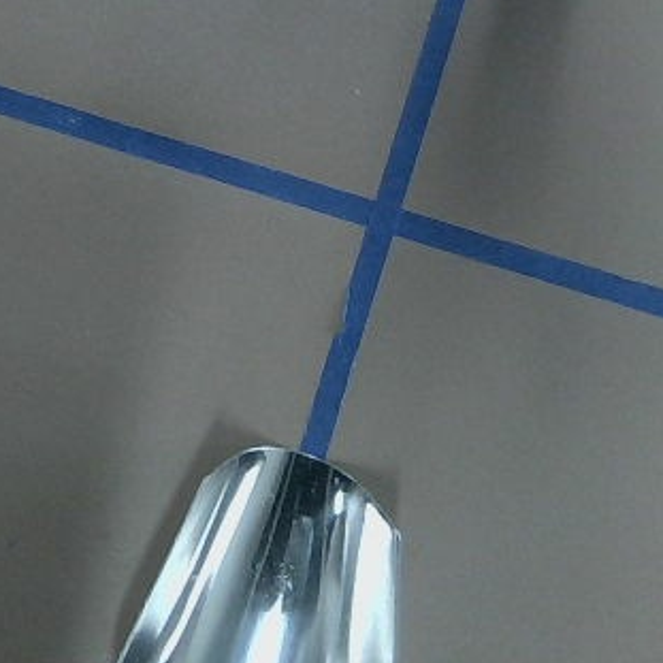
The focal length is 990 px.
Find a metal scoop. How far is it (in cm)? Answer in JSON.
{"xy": [265, 629], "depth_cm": 32.2}
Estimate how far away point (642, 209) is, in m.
0.356
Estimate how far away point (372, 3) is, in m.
0.361
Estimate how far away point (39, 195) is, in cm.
35.7
